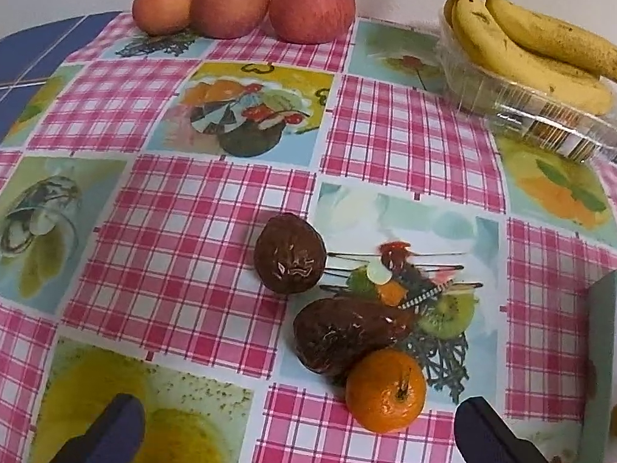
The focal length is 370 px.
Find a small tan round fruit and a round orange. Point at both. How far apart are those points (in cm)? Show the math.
Small tan round fruit: pixel (163, 2), depth ≈ 26.6 cm
Round orange: pixel (386, 384), depth ≈ 14.4 cm
Offset across the image ≈ 35.4 cm
Depth offset = 26.6 − 14.4 = 12.2 cm
Total distance = √(offset across the image² + depth offset²) = √(35.4² + 12.2²) = 37.4 cm
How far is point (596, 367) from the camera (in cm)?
15.7
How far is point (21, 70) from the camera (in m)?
0.30
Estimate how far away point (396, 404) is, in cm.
14.3
